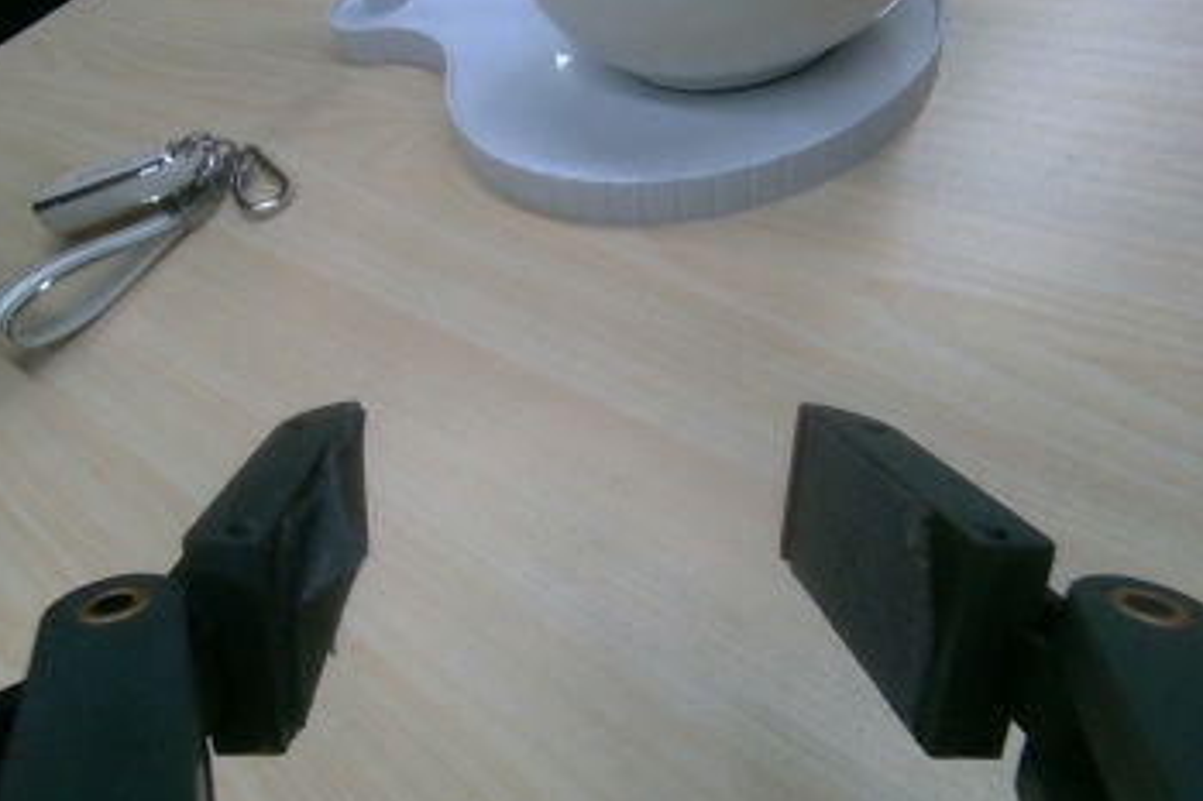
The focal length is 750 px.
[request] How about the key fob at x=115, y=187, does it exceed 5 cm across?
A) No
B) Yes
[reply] A
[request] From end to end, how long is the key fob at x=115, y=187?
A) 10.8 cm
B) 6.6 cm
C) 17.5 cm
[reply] B
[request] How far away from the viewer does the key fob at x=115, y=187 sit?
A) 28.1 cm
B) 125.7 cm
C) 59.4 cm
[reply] A
